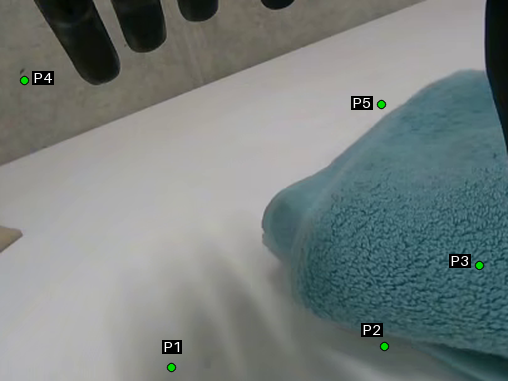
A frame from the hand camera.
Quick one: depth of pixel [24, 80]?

642 mm

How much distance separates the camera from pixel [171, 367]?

240 mm

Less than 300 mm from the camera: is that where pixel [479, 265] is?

yes

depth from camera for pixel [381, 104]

447 mm

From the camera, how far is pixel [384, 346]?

211 mm

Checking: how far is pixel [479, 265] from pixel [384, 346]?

71 mm

